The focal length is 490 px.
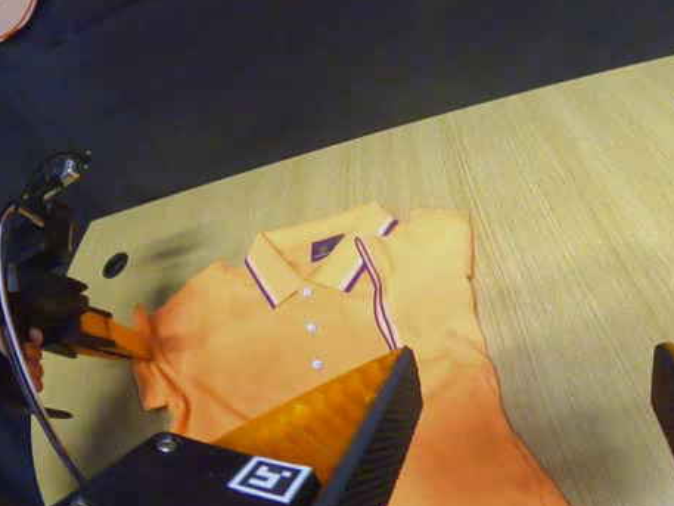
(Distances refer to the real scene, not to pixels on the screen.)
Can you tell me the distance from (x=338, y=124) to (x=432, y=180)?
18.1 centimetres

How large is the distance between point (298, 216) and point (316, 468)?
495 mm

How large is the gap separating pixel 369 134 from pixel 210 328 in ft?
1.203

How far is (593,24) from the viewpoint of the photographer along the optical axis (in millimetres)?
461

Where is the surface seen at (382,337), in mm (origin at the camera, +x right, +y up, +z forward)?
(34, -79, 395)

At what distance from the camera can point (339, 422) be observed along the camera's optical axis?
11.7cm

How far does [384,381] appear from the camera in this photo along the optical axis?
0.139 m

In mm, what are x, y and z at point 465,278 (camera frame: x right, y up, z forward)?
(108, -25, 396)

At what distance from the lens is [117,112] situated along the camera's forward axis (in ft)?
2.006

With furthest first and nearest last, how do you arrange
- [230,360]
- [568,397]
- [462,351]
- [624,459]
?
[230,360] > [462,351] > [568,397] > [624,459]

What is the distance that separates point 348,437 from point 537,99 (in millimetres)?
588

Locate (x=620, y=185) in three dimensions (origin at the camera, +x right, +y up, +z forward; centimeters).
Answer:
(27.6, 7.0, 40.2)

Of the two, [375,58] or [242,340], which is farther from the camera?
[375,58]

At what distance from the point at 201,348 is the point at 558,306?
0.344 meters

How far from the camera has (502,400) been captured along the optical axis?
1.054ft

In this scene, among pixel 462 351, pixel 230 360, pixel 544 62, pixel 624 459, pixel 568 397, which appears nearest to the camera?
pixel 624 459

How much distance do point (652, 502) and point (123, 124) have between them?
749mm

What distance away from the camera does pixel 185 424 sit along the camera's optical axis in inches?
16.28

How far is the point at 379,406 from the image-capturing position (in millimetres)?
125

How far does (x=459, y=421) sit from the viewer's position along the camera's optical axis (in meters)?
0.316

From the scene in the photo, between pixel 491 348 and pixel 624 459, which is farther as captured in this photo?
pixel 491 348

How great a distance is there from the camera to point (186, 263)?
23.56 inches

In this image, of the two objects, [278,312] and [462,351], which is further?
[278,312]
